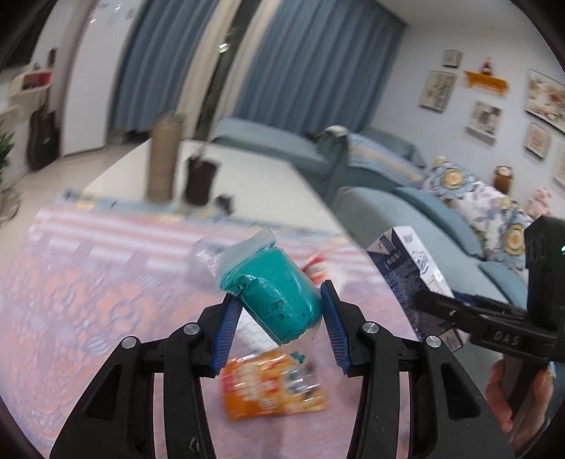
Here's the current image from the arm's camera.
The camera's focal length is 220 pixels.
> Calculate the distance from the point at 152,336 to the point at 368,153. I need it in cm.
119
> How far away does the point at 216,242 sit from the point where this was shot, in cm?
36
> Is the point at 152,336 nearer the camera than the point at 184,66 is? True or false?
true
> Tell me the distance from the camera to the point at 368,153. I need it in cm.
106
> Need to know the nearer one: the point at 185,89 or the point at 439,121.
point at 439,121
